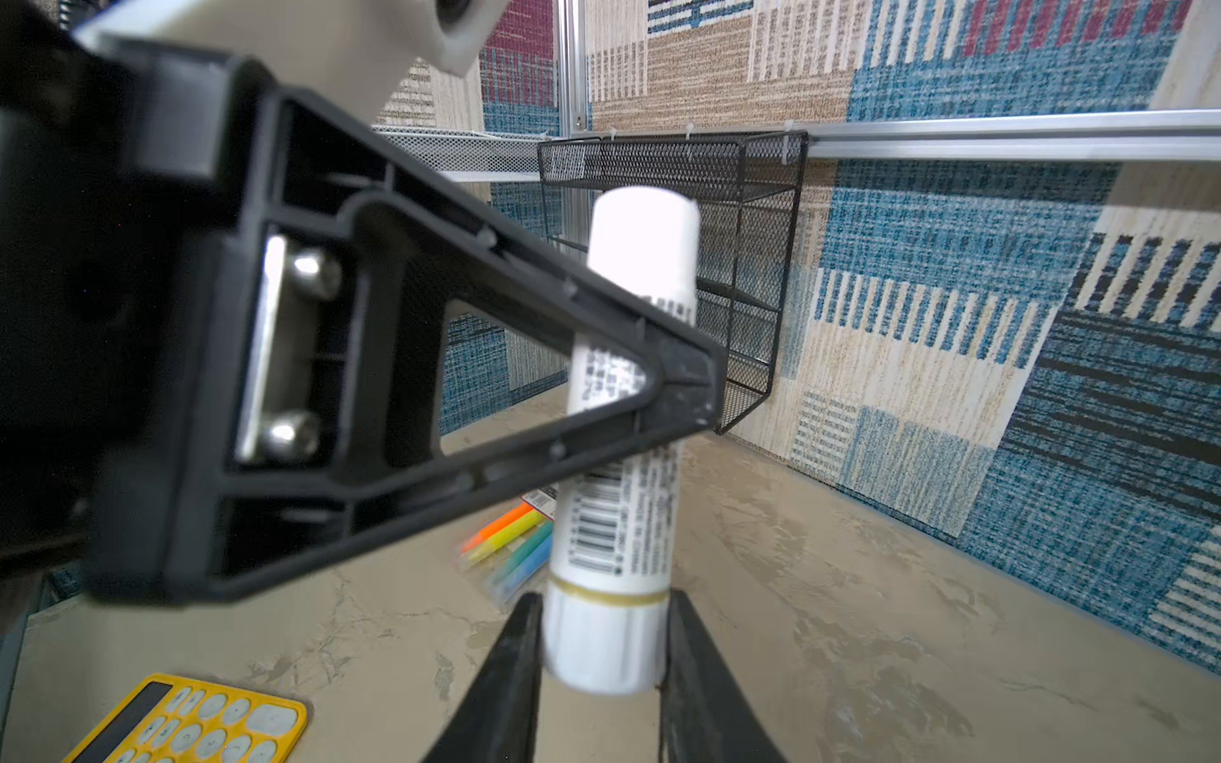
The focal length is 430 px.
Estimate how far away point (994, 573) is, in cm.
43.7
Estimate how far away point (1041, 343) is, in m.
0.401
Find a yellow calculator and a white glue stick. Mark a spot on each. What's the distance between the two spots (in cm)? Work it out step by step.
Yellow calculator: pixel (180, 721), depth ≈ 31.1 cm
White glue stick: pixel (612, 547), depth ≈ 7.8 cm
Difference across the image ≈ 37.1 cm
Depth difference = 31.1 − 7.8 = 23.3 cm
Distance = √(difference across the image² + depth difference²) = √(37.1² + 23.3²) = 43.8 cm
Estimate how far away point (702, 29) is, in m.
0.534
